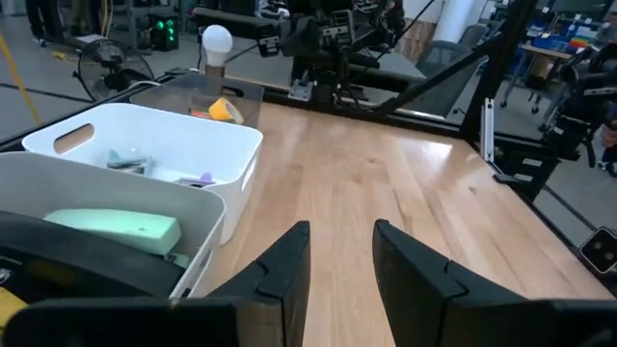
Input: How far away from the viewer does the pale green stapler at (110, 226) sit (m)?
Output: 0.24
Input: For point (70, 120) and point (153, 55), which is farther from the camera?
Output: point (153, 55)
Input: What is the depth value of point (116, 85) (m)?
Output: 2.28
